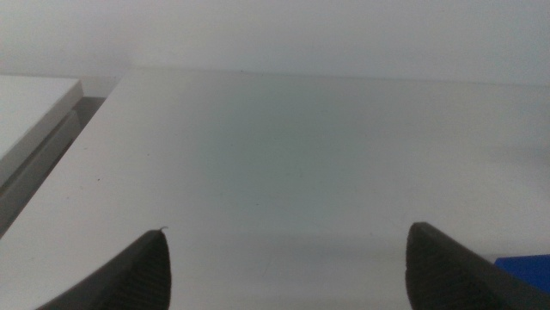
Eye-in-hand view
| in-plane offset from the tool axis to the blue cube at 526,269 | 0.163 meters to the right, then 0.096 meters down |
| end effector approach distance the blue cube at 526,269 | 0.111 meters |
